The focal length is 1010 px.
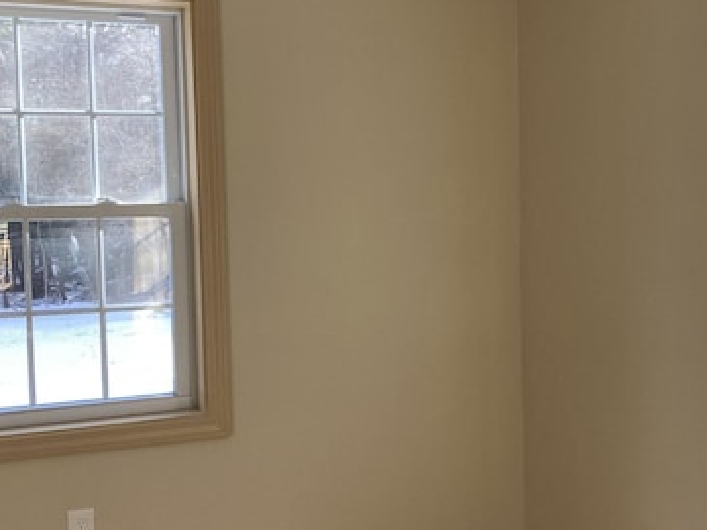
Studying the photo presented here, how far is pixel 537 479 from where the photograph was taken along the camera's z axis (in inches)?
136

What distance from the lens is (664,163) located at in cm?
271

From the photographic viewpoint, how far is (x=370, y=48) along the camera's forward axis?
128 inches

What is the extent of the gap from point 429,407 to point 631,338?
0.81m

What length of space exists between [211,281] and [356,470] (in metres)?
0.79

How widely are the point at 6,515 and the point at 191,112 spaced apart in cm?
128

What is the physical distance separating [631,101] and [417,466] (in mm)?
1406

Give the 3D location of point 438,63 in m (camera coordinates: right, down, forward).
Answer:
(0.29, -0.67, 3.34)

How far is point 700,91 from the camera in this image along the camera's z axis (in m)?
2.56

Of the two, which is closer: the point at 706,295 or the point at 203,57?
the point at 706,295

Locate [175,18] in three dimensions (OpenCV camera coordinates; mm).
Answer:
(-537, -750, 3122)

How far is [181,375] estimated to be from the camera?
3181 millimetres

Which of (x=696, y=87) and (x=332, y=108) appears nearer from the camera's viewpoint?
(x=696, y=87)

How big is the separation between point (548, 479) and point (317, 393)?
845 mm

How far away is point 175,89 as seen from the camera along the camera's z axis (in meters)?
3.13

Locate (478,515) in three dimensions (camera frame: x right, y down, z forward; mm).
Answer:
(436, 874, 3483)

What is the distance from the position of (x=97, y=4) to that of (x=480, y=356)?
1.66 metres

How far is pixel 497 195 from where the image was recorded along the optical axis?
136 inches

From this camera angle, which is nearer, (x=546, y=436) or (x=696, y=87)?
(x=696, y=87)

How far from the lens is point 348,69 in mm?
3235

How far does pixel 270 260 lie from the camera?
3177 millimetres
